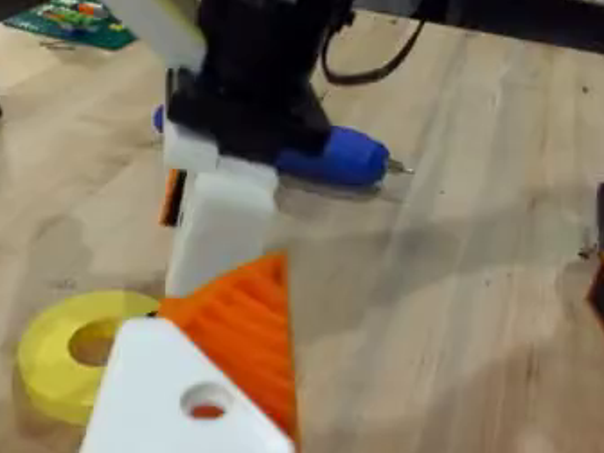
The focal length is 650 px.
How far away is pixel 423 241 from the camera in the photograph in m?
0.499

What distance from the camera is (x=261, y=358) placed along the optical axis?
0.505ft

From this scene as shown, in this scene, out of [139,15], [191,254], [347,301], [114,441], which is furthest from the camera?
[347,301]

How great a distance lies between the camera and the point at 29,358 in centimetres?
34.7

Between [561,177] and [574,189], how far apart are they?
2.2cm

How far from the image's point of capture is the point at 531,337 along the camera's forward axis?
422 mm

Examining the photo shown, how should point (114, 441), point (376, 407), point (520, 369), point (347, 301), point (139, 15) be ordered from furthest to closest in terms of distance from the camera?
point (347, 301), point (520, 369), point (376, 407), point (139, 15), point (114, 441)

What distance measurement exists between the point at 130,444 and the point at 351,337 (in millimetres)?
296

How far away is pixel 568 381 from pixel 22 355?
0.314 m

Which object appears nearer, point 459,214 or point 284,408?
point 284,408

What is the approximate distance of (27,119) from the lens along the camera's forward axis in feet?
1.983

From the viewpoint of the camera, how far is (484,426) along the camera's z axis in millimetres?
358

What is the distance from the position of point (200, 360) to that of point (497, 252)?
39.4 cm

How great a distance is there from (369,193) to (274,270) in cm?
37.8

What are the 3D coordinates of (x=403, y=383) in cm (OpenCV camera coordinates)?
(5.9, 9.1, 37.8)

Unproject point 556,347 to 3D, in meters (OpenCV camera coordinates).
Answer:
(0.161, 0.077, 0.417)

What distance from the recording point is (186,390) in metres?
0.132

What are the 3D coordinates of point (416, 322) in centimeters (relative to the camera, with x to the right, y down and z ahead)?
(7.4, 6.2, 42.4)

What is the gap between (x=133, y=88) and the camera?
681 mm

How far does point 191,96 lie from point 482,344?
0.254m

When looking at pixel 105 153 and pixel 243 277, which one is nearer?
pixel 243 277

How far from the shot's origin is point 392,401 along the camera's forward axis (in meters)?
0.367

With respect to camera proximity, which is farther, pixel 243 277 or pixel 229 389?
pixel 243 277
